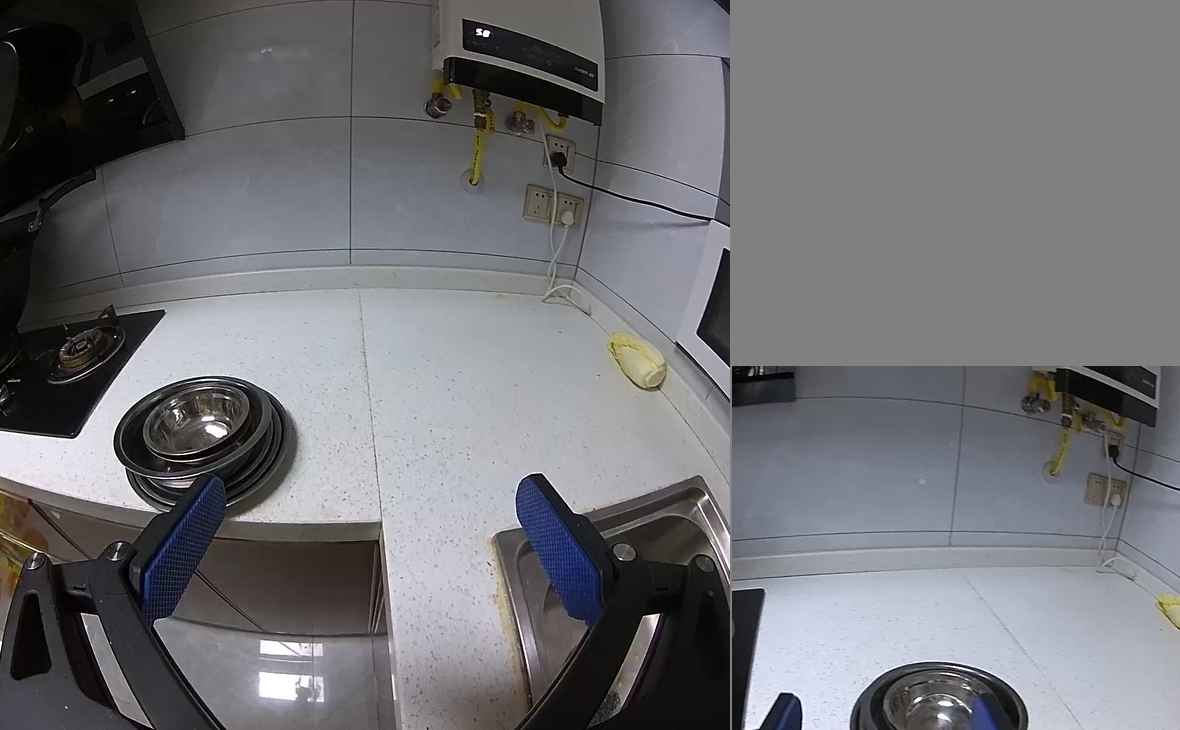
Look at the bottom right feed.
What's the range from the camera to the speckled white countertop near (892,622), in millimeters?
~572 millimeters
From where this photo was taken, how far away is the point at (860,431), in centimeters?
~65.0 centimeters
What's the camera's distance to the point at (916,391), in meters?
~0.661 meters
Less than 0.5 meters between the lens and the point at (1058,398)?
no
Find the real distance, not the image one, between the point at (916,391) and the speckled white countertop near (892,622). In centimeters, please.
~45.8 centimeters
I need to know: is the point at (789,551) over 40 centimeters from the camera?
yes
